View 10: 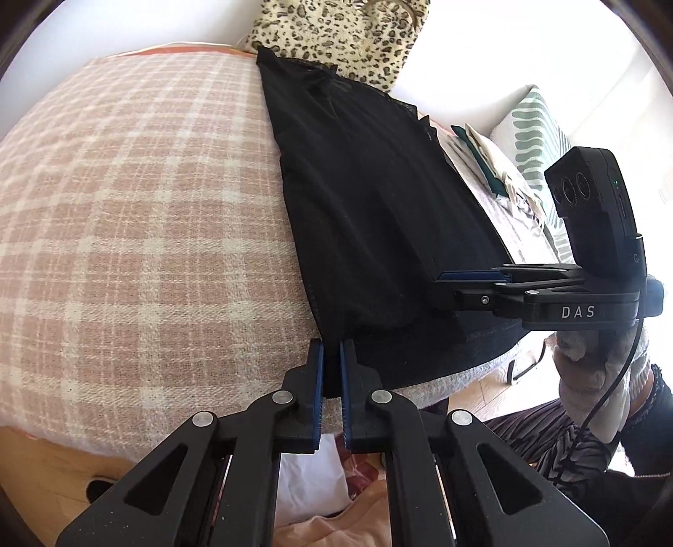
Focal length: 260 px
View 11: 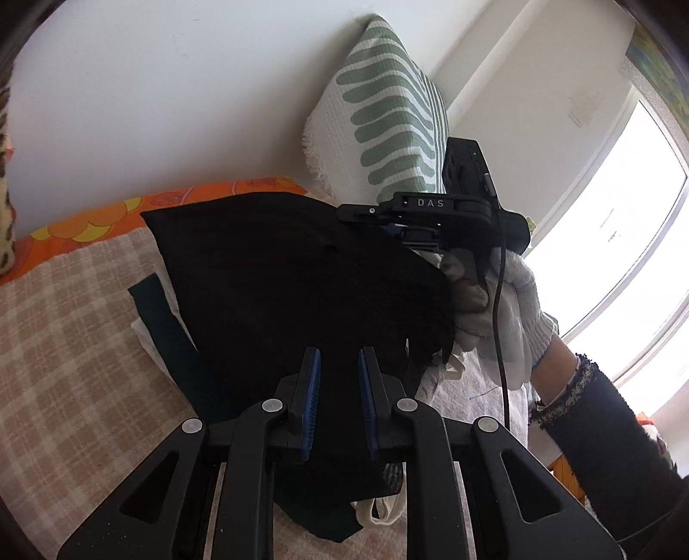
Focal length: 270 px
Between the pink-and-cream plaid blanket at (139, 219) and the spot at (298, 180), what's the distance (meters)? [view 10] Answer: 0.111 m.
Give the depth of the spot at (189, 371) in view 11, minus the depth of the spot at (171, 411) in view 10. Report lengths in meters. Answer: 0.043 m.
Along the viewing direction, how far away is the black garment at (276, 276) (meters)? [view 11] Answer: 0.172 m.
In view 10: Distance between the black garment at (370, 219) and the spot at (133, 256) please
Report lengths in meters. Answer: 0.162 m.
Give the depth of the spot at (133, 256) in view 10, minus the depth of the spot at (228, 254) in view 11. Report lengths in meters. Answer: -0.056 m.
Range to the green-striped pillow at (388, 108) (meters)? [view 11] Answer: 0.417 m.
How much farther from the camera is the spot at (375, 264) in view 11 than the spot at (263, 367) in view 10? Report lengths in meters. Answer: 0.100 m.
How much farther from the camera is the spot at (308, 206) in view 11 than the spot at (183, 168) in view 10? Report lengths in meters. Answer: 0.074 m.
